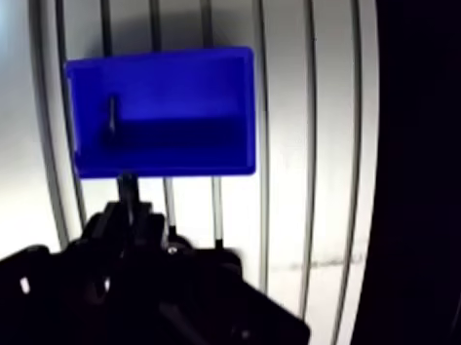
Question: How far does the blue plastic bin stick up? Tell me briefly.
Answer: It stands 70 mm high.

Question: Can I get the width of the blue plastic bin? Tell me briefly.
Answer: The blue plastic bin: about 101 mm.

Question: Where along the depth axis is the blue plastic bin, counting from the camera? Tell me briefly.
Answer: Approximately 361 mm.

